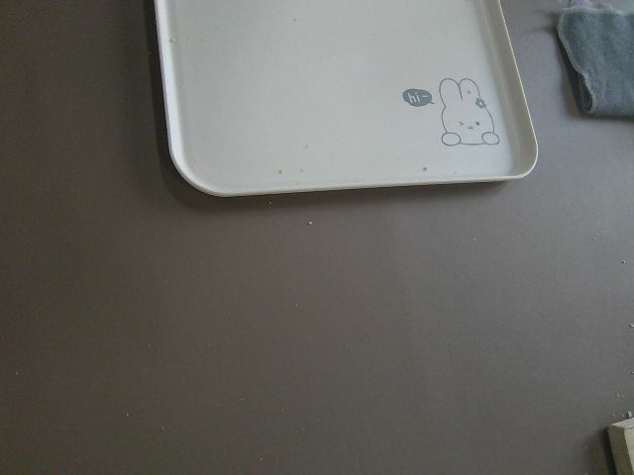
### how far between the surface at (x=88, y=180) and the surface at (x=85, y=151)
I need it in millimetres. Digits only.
19

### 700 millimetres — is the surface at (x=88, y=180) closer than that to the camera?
yes

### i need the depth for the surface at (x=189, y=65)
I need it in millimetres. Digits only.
328

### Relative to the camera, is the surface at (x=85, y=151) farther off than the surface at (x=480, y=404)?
no

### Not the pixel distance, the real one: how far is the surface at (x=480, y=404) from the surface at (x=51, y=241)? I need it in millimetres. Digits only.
314

